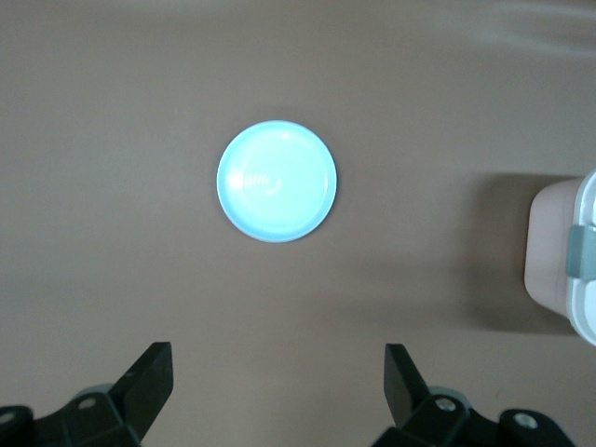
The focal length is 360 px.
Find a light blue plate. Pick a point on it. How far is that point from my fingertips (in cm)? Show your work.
Where the fingertips would meet: pixel (278, 363), depth ≈ 16.4 cm
Light blue plate: pixel (276, 172), depth ≈ 57.1 cm
Forward = object depth - fingertip depth = 57.1 - 16.4 = 40.7 cm
Right of the fingertips ≈ -2.9 cm
Down from the fingertips ≈ -14.9 cm
Distance = sqrt(forward^2 + right^2 + down^2) = sqrt(40.7^2 + (-2.9)^2 + (-14.9)^2) = 43.4 cm
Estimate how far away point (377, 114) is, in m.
0.573
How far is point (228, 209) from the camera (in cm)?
56.6
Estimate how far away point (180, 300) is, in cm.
58.6
